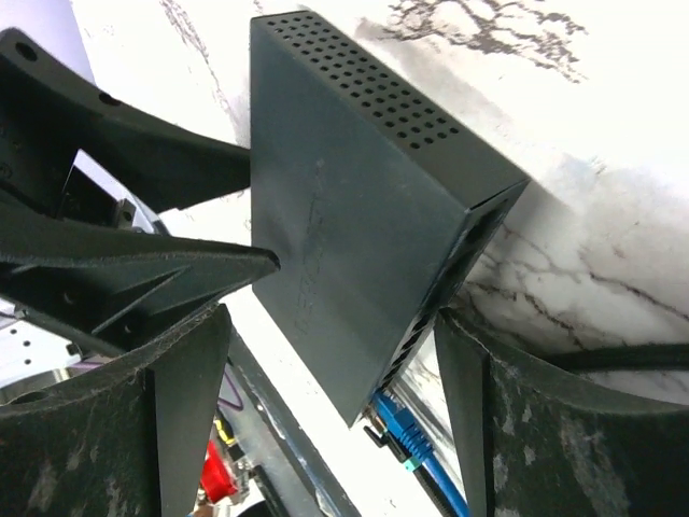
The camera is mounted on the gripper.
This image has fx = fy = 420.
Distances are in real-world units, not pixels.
how far is it the point at (458, 125) to the point at (327, 411) It comes to 258 millimetres.
Depth-wise, how much farther is the point at (273, 105) than the point at (514, 141)? Just about 39 millimetres.
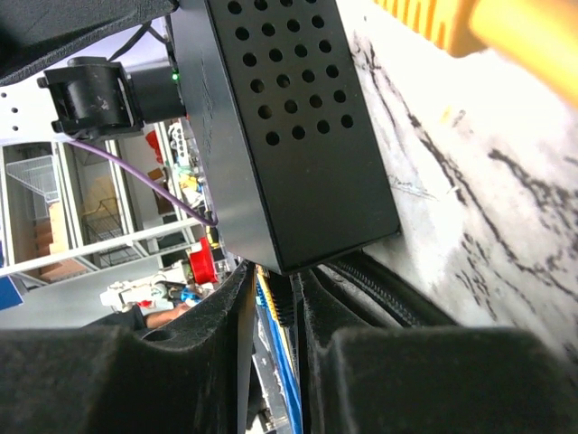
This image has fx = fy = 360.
how far is it the point at (71, 201) to the point at (76, 84) It comes to 2105 millimetres.
Depth-wise, how much farther is the point at (3, 263) than the point at (95, 98)? Just about 1562 millimetres.
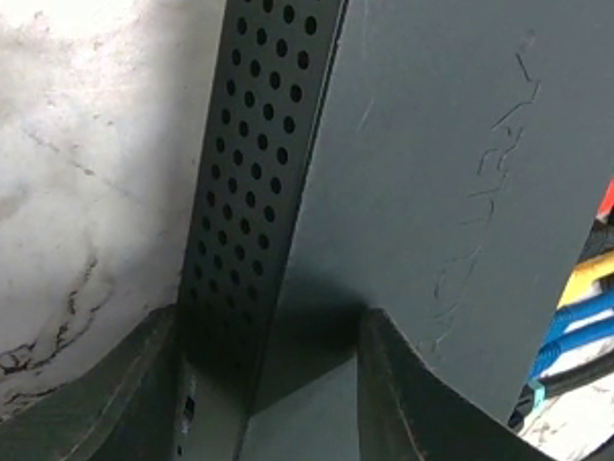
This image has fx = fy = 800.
how far is it the point at (292, 121) to the point at (90, 306) It comes to 50 millimetres.
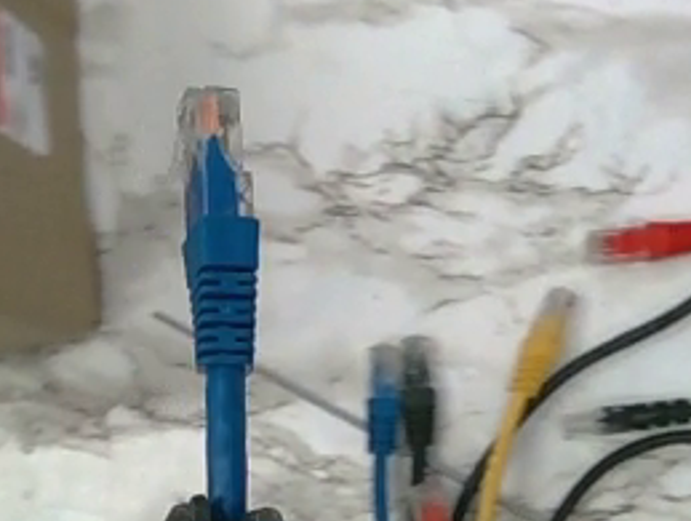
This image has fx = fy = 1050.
how far is it the point at (81, 108) to the point at (660, 354) It comes to 281 millimetres.
